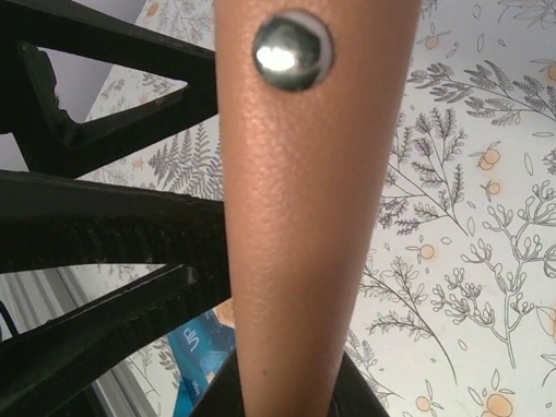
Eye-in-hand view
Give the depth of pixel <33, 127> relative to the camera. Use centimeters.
14.8cm
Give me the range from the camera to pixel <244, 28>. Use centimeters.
3.8cm
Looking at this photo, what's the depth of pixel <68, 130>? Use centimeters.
15.6cm
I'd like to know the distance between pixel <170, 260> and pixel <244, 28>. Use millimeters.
50mm
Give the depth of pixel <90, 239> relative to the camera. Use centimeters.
7.2cm
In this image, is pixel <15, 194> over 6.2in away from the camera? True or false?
false
